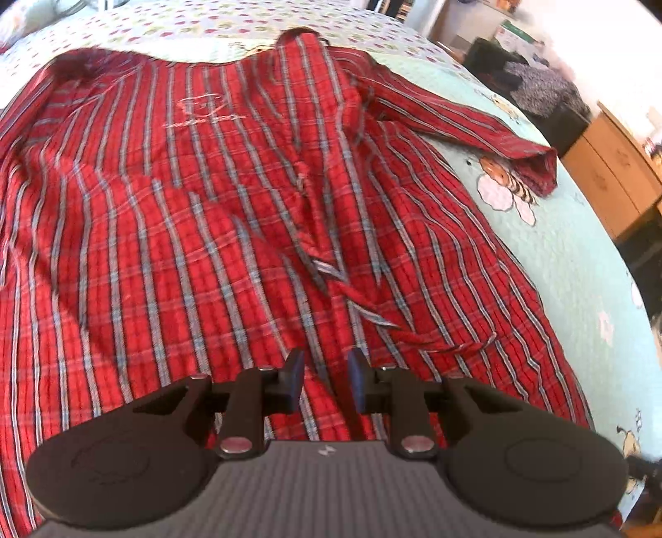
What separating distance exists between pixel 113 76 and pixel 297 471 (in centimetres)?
54.3

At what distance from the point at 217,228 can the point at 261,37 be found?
21.47 inches

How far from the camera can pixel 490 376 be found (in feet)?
0.680

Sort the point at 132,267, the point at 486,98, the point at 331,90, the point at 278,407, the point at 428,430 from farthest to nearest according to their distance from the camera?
1. the point at 486,98
2. the point at 331,90
3. the point at 132,267
4. the point at 278,407
5. the point at 428,430

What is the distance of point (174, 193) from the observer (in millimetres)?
208

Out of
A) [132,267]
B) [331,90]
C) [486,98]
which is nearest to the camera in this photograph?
[132,267]

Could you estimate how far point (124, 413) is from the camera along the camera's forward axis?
60 mm

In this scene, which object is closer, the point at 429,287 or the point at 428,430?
the point at 428,430

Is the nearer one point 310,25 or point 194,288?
point 194,288

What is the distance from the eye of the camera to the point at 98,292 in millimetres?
172

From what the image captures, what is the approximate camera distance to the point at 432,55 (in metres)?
0.716

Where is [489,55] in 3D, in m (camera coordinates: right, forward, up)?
(0.873, 1.181, 1.199)

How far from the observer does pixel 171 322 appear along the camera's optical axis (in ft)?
0.580

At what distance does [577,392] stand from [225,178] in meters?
0.393

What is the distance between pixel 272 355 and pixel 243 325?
2.6 centimetres

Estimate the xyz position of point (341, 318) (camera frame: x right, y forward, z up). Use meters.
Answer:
(0.008, 0.186, -0.025)

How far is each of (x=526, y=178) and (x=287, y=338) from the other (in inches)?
17.71

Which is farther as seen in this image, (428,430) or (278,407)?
(278,407)

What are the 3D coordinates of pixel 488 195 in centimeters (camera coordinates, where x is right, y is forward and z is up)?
(20.7, 35.1, 10.5)

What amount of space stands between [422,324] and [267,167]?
7.46 inches

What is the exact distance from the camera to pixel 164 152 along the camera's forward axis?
25.3 cm

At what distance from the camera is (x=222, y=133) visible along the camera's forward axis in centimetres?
28.4

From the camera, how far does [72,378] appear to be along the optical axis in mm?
138
